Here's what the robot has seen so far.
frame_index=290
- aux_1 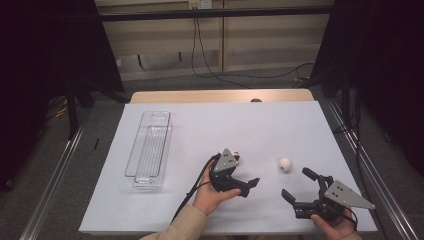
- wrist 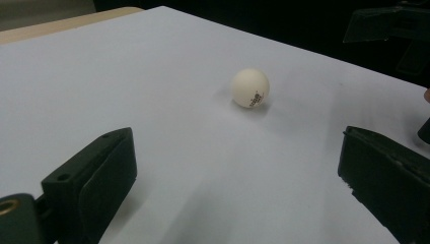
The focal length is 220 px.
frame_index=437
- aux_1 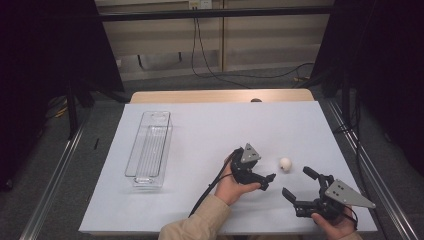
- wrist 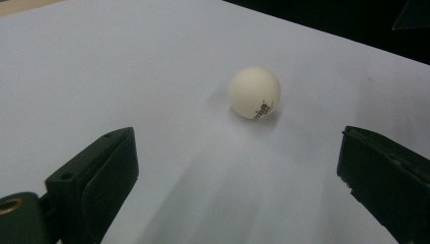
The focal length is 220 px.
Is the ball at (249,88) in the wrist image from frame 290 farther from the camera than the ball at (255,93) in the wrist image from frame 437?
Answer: Yes.
